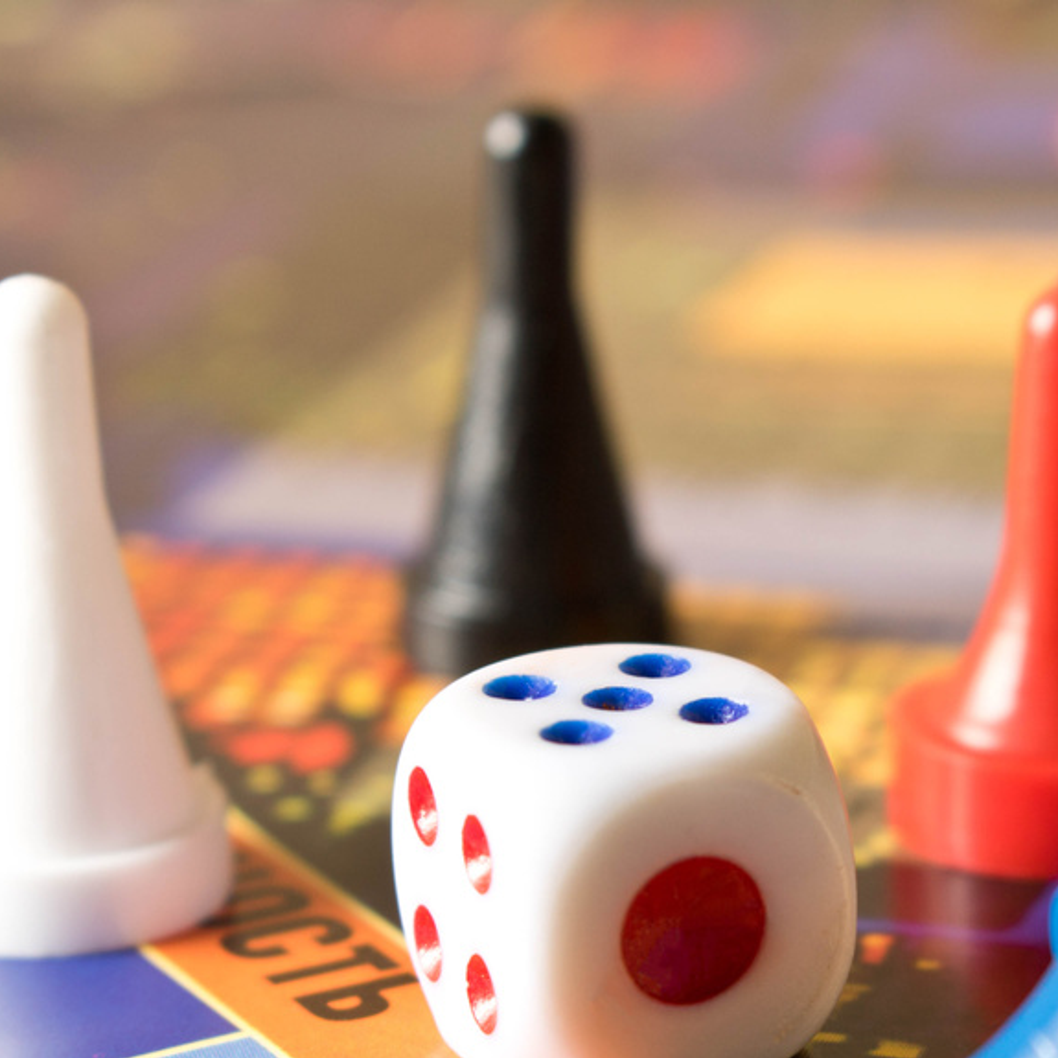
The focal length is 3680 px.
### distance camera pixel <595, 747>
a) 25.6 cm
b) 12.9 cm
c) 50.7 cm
b) 12.9 cm

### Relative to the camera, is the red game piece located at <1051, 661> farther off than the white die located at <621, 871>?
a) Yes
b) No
a) Yes

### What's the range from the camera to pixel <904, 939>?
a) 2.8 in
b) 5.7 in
b) 5.7 in

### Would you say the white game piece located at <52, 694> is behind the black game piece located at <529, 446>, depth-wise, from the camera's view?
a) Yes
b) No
b) No

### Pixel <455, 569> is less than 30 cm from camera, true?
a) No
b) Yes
b) Yes

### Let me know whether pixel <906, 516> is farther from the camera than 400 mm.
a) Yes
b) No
b) No

